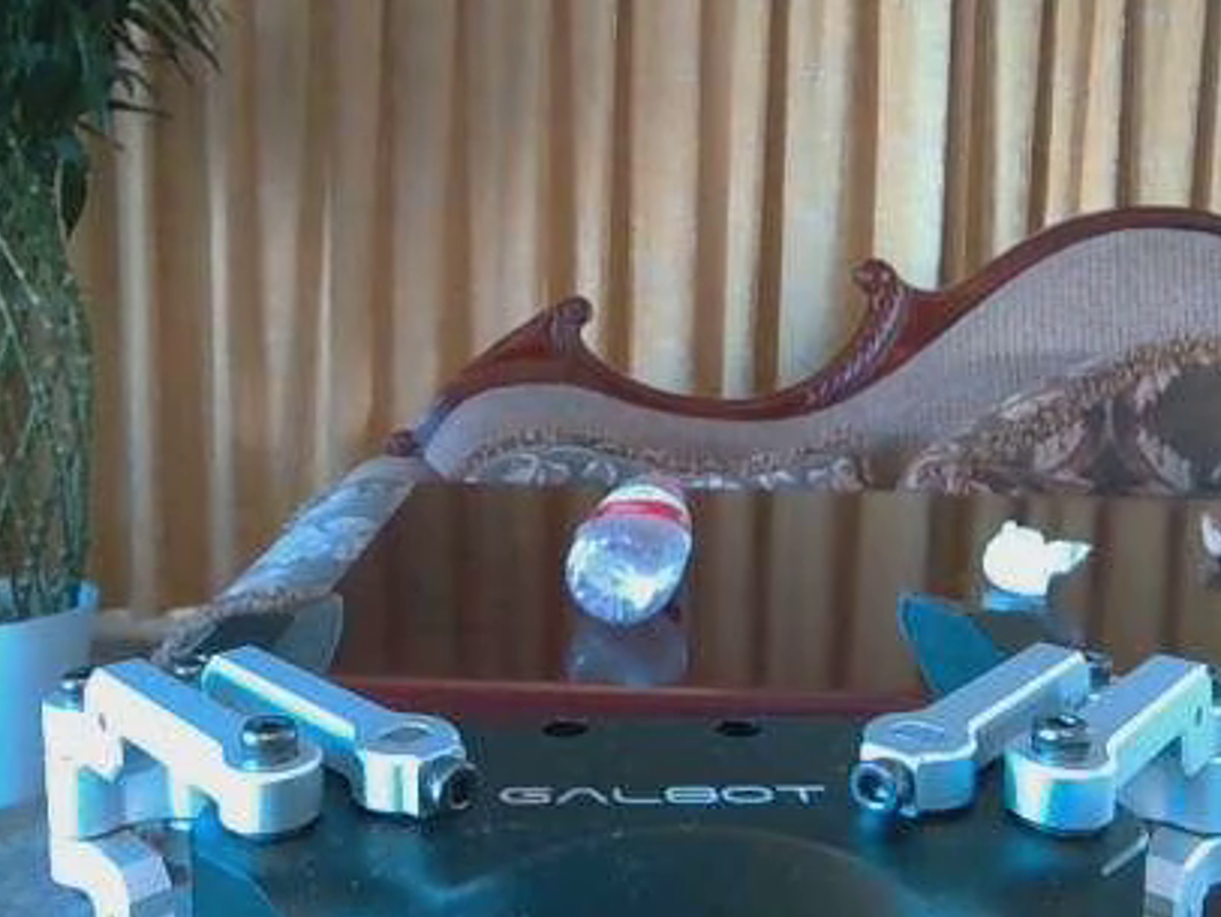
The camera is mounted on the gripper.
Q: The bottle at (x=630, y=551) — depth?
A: Approx. 69.8cm.
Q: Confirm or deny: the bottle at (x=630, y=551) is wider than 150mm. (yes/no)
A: No.
